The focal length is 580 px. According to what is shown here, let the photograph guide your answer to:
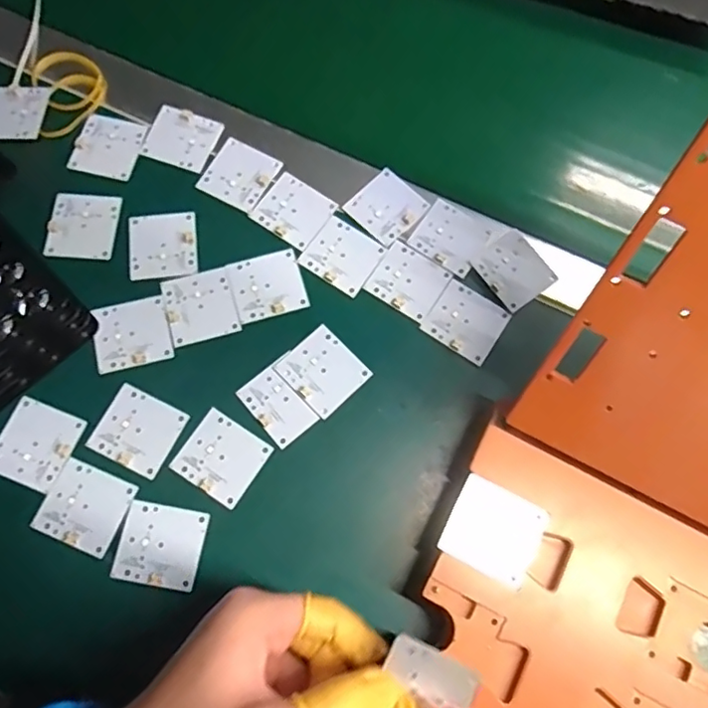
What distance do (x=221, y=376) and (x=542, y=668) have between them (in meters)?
0.245

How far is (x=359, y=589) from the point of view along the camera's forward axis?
1.132 ft

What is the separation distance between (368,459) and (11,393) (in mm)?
224

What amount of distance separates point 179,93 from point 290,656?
0.388m

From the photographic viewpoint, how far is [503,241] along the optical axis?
0.405 m

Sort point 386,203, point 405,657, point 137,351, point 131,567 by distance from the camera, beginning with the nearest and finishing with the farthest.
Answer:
point 405,657
point 131,567
point 137,351
point 386,203

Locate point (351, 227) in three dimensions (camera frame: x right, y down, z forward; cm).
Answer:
(-0.2, -8.8, 40.6)

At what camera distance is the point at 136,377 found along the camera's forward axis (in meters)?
0.371

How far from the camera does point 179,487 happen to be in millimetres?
352

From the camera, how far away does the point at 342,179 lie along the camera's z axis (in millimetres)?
412

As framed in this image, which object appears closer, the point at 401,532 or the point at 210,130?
the point at 401,532

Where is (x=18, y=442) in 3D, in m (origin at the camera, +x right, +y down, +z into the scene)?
(-0.204, 0.053, 0.355)

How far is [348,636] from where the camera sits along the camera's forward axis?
265 mm

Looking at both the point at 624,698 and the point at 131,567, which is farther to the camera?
the point at 131,567

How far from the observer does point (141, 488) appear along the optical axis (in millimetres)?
351

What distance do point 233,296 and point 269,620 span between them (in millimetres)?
211

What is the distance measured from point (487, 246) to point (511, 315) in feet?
0.170

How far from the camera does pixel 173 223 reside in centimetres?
39.9

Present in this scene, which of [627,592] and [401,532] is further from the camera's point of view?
[401,532]

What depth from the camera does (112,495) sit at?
349 mm

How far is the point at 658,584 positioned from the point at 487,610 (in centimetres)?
9.5

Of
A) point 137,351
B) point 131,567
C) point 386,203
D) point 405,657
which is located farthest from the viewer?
point 386,203

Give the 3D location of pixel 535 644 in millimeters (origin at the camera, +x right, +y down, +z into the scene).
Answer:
(95, 152, 306)
